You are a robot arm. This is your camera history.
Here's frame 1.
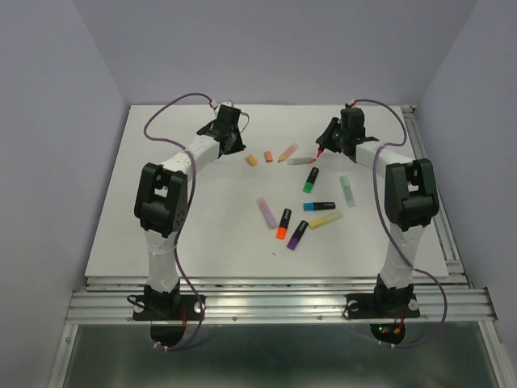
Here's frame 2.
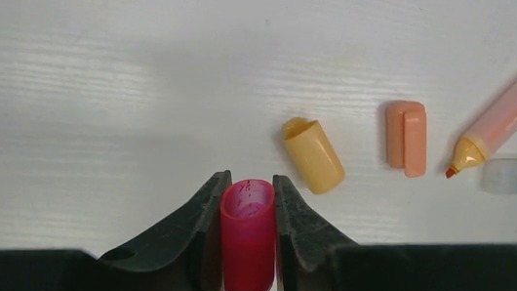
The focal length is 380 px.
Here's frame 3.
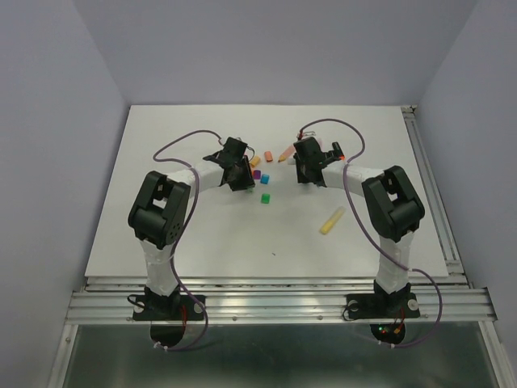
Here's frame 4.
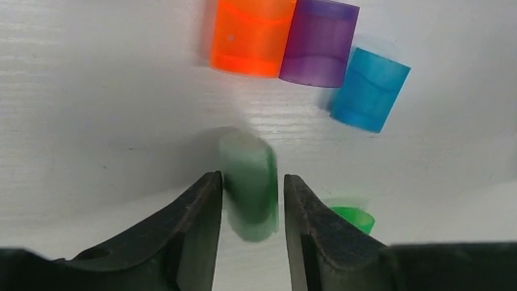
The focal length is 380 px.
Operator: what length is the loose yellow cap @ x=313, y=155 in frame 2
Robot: close to 1.9in
